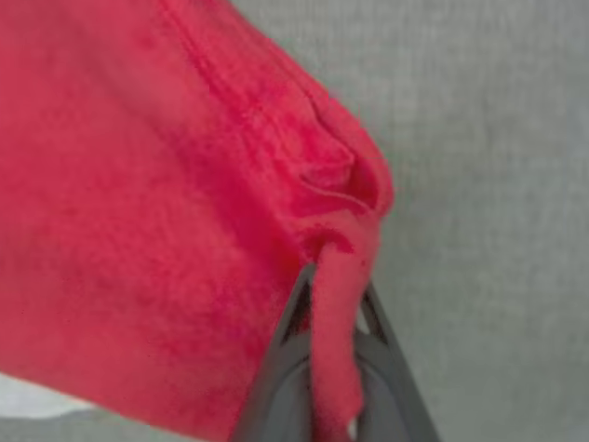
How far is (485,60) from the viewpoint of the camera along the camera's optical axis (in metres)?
0.139

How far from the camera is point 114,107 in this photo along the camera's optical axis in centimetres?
14.8

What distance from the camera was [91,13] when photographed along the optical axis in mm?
146

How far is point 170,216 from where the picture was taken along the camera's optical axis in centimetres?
14.6

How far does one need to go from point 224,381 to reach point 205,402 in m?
0.010

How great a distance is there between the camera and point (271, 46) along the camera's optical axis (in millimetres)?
141

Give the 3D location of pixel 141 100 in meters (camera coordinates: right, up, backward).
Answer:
(-0.047, 0.037, -0.146)

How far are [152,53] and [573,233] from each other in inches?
5.64

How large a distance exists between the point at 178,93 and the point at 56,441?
126 millimetres

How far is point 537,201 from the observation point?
0.460ft

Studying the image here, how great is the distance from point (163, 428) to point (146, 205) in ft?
0.243

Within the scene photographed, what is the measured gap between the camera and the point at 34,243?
0.494ft

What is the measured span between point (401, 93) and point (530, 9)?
4.7 centimetres

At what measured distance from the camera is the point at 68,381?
15.2 cm

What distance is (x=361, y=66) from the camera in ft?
0.463

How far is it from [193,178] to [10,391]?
98 mm

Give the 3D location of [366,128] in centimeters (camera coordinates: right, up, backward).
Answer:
(2.2, 2.8, -14.2)

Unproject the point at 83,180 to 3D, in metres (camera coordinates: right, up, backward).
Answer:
(-0.066, 0.012, -0.149)
